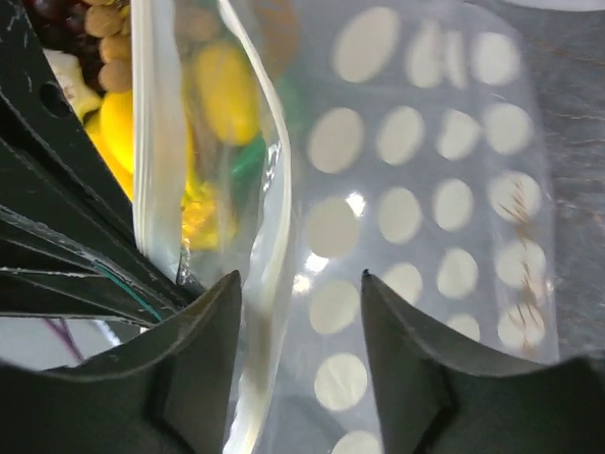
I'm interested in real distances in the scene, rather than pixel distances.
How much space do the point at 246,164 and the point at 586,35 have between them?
24.4cm

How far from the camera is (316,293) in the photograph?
33.3 cm

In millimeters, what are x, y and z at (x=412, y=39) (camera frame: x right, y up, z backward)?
(81, 139, -291)

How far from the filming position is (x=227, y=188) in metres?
0.304

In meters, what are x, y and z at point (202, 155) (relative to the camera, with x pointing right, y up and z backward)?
(-0.075, 0.054, -0.299)

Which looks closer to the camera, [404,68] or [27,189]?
[27,189]

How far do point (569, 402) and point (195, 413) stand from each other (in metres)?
0.071

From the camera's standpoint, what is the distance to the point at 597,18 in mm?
250

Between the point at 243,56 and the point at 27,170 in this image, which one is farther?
the point at 243,56

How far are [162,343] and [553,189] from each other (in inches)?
10.79

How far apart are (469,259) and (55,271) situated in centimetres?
25.4

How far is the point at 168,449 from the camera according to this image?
0.068 meters

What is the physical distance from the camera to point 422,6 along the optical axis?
0.959 feet

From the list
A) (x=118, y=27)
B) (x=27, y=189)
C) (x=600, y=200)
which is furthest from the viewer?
(x=118, y=27)

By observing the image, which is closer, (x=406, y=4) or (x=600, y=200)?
(x=600, y=200)

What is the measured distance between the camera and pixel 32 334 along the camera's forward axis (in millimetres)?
544

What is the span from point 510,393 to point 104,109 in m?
0.325

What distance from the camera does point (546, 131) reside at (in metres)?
0.266

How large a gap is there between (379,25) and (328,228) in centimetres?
15.8

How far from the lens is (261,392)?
143 mm

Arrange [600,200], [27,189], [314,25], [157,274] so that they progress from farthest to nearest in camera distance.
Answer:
[314,25], [600,200], [157,274], [27,189]

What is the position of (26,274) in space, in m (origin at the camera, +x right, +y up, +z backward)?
(-0.088, -0.015, -0.126)

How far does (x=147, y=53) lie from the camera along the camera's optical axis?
113 millimetres
